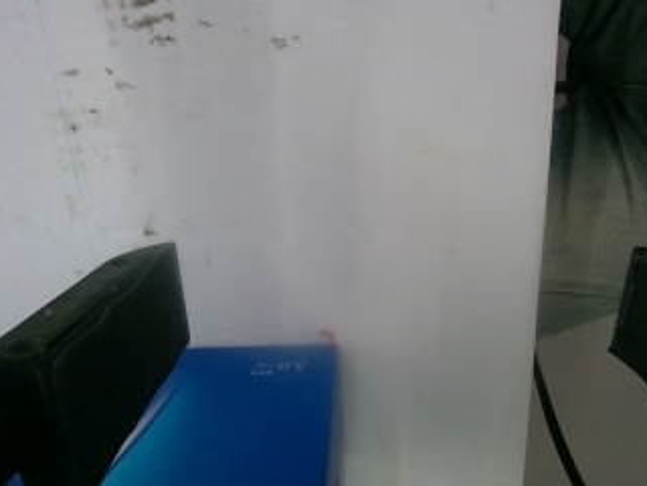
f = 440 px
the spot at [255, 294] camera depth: 30.0 centimeters
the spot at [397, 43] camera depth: 25.3 centimeters
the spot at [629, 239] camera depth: 36.8 centimeters
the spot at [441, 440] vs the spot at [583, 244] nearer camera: the spot at [441, 440]
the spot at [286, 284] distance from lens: 29.7 centimeters
